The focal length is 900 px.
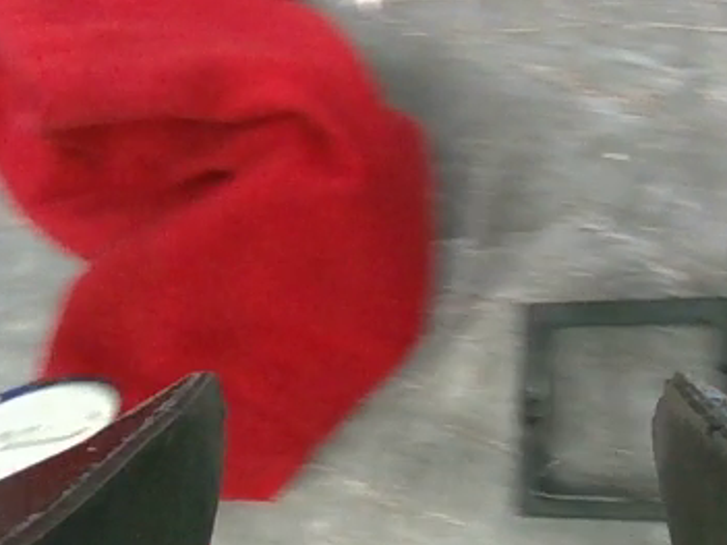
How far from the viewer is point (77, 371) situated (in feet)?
0.976

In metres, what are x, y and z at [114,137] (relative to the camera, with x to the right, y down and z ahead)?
(-0.093, -0.051, 0.349)

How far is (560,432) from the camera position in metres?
0.290

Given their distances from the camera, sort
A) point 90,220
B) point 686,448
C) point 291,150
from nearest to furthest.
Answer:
point 686,448 → point 291,150 → point 90,220

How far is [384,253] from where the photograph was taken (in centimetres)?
27.3

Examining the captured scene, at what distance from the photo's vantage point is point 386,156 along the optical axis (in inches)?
10.16

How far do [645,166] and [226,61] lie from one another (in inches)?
5.59

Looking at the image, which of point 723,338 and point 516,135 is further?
point 516,135

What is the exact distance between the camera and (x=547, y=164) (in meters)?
0.315

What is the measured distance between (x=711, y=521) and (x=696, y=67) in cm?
22.6

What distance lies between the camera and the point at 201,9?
1.011 ft

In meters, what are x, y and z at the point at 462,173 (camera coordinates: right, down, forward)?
(0.037, -0.036, 0.327)

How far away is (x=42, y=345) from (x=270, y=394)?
0.138 metres

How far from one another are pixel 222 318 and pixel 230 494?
68 millimetres

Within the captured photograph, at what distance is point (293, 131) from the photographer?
25.7 centimetres

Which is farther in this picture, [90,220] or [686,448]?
[90,220]

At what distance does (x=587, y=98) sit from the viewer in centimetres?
31.4
